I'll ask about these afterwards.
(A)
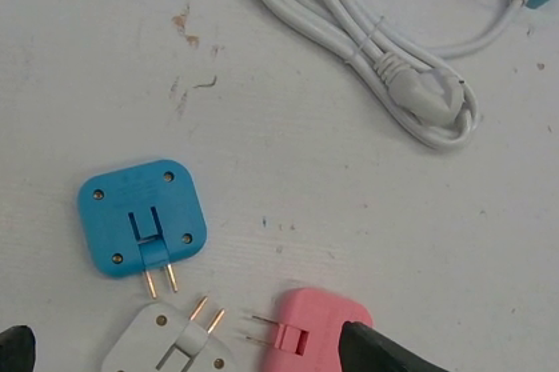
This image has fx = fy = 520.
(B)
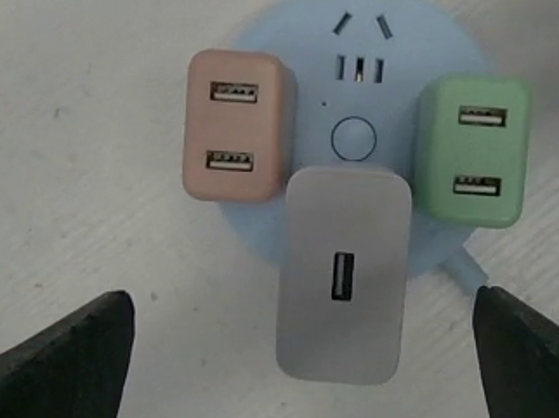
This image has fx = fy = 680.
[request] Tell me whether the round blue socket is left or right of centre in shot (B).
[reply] Right
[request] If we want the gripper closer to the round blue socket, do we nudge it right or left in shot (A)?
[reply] Left
